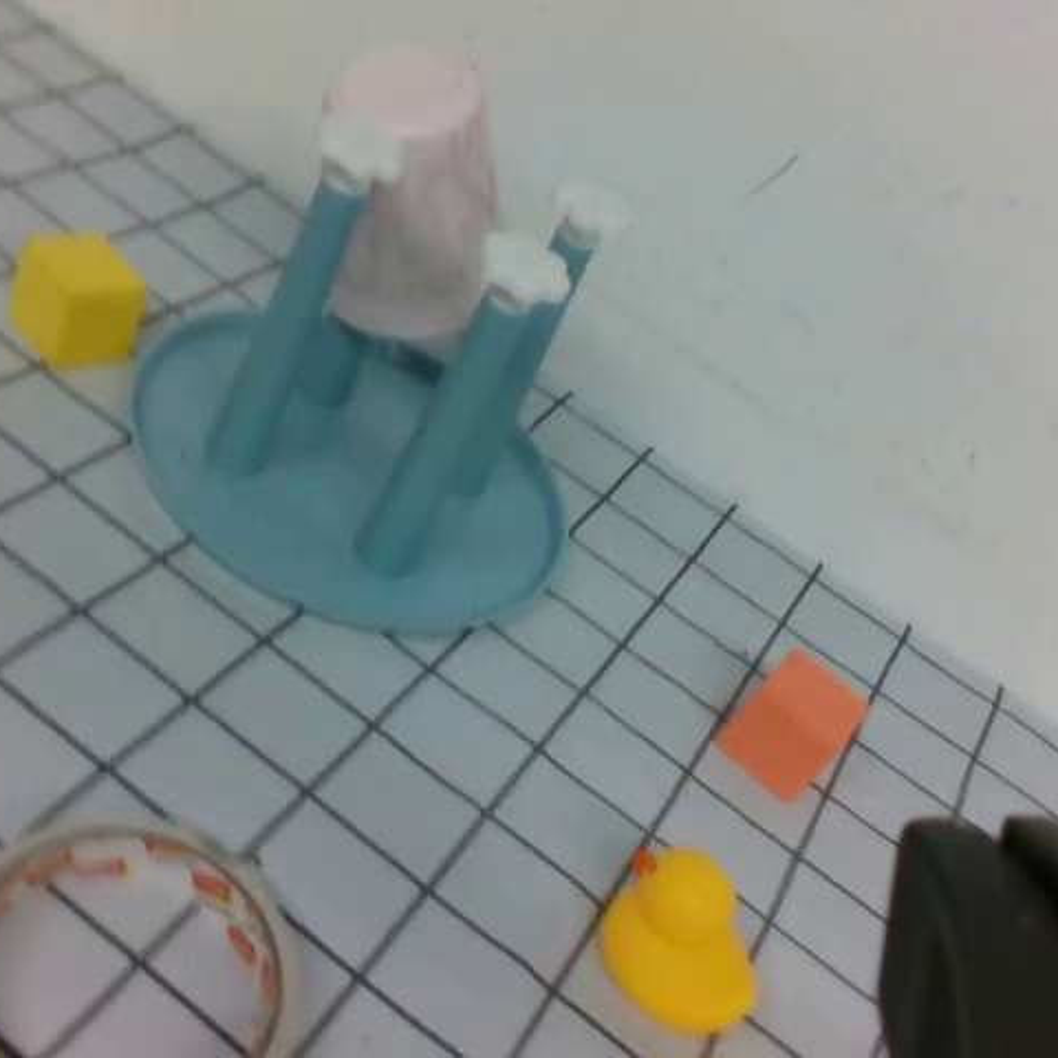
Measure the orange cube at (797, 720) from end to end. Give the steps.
Actual size ≈ 4.8 cm
Edges: (751, 773), (836, 677)
Apparent size = √((836 - 751)² + (773 - 677)²) = 128 px
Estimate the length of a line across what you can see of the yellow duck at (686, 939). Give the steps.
Actual size ≈ 4.1 cm
Edges: (605, 959), (735, 927)
Apparent size = √((735 - 605)² + (959 - 927)²) = 134 px
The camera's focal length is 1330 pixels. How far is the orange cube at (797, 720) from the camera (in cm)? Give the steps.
Distance from the camera = focal length × actual size / apparent size = 1330 × 4.8 / 128 = 49.9 cm
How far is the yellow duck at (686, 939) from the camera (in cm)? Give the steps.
Distance from the camera = focal length × actual size / apparent size = 1330 × 4.1 / 134 = 40.7 cm
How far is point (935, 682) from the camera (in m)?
0.588
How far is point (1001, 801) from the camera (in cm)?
54.8
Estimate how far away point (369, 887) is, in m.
0.402
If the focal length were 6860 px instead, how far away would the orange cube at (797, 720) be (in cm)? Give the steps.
Distance from the camera = focal length × actual size / apparent size = 6860 × 4.8 / 128 = 257.2 cm
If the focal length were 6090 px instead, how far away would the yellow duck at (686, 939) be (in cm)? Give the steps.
Distance from the camera = focal length × actual size / apparent size = 6090 × 4.1 / 134 = 186.3 cm
